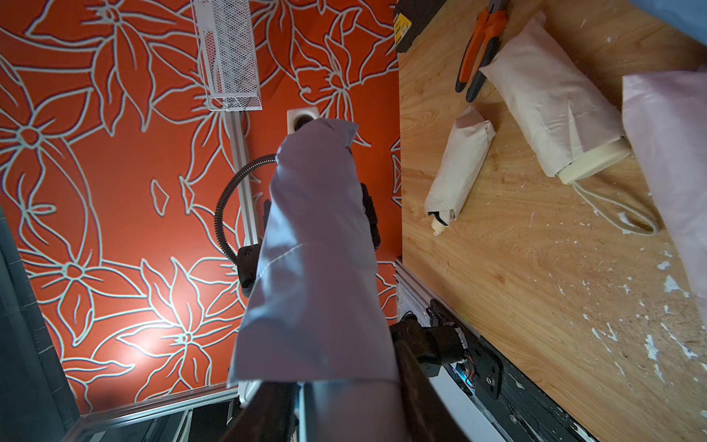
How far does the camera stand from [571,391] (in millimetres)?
296

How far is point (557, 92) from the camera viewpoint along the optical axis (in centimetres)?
23.7

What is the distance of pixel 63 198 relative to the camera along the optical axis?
1.856 feet

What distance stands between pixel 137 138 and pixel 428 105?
2.182 ft

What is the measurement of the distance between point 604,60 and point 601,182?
0.352 ft

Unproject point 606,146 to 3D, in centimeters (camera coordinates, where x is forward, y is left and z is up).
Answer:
(21.3, -22.5, 5.5)

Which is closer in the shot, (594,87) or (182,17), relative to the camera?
(594,87)

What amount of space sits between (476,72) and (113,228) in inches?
32.44

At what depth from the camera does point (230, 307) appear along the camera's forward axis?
70.1cm

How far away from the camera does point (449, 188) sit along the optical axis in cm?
41.3

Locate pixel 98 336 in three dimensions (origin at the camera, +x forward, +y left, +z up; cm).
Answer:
(63.7, 63.7, -29.2)

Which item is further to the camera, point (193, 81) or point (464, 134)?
point (193, 81)

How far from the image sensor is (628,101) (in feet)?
0.619

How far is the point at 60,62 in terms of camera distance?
1.718 ft

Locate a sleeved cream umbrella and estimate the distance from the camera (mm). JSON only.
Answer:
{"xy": [555, 110], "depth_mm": 238}

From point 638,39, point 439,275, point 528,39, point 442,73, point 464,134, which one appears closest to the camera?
point 638,39

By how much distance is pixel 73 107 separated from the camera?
541 millimetres

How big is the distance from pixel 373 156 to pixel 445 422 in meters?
0.687
